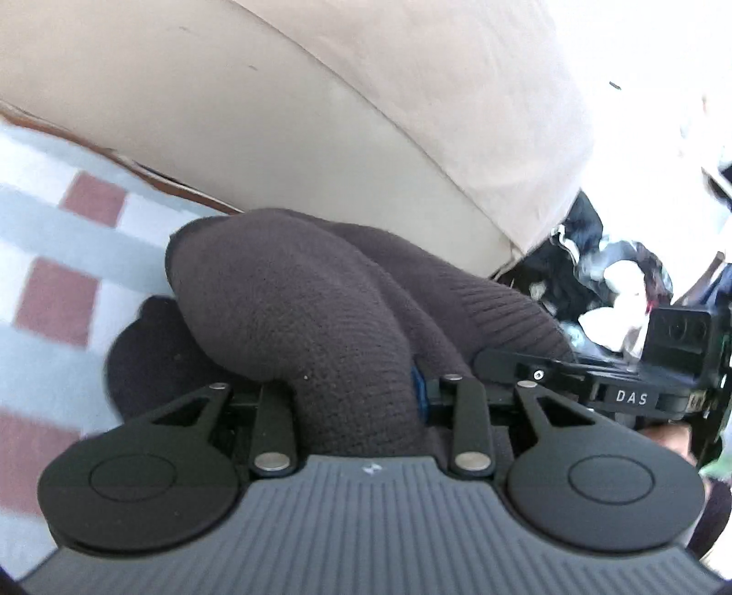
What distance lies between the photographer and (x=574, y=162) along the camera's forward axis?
59.2 centimetres

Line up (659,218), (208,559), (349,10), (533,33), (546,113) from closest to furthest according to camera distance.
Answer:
(208,559) → (349,10) → (533,33) → (546,113) → (659,218)

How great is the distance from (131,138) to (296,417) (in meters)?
0.407

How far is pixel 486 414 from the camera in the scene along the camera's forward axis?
0.080 m

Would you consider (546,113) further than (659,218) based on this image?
No

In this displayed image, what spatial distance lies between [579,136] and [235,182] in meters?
0.644

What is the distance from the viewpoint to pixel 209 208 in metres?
0.392

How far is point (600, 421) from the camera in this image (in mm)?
67

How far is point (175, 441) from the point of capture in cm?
6.2

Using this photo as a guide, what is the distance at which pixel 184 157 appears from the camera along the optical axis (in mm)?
349

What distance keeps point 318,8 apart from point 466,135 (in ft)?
0.949

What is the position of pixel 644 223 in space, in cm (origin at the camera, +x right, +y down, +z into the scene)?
(119.9, -33.4, 112.7)

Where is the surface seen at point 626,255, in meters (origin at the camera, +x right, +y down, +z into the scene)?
(0.691, -0.119, 0.737)

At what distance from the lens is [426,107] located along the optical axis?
407 mm

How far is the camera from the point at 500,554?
38 millimetres

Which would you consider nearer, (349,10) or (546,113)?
(349,10)

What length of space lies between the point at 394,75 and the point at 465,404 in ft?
1.339
